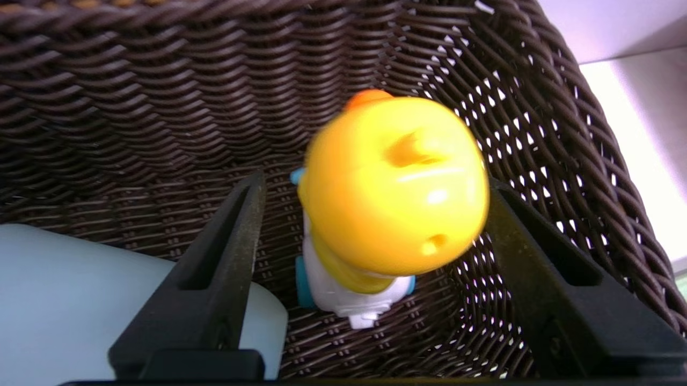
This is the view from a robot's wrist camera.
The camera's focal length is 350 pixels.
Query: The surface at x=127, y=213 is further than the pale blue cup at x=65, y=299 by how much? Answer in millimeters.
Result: 79
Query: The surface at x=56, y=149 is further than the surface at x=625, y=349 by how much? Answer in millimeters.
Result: 90
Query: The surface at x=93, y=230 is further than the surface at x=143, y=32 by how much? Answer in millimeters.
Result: 62
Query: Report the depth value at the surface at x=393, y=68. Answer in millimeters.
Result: 175
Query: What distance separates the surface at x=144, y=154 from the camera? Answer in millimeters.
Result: 173
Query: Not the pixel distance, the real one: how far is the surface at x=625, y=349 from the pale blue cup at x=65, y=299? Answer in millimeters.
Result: 144
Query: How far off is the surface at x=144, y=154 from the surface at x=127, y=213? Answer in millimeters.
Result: 37
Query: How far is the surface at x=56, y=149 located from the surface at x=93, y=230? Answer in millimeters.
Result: 47
